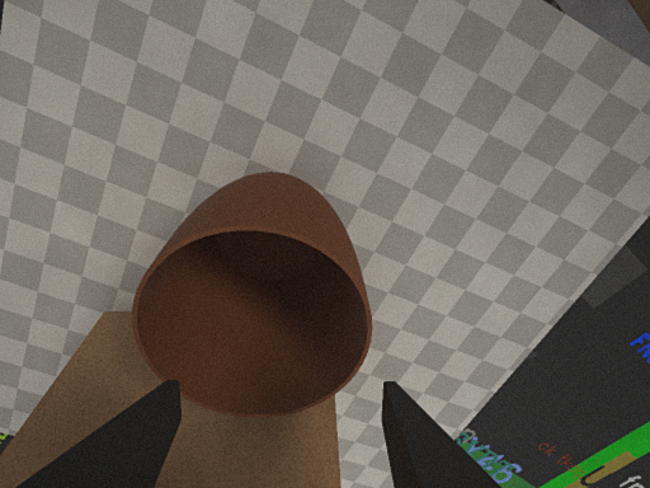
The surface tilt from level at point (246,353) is 87 deg.
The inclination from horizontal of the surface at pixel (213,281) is 79 deg.
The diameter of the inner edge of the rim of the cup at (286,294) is 8 cm.
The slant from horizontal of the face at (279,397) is 90 deg.
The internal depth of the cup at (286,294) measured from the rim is 9 cm.
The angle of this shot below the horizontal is 63 deg.
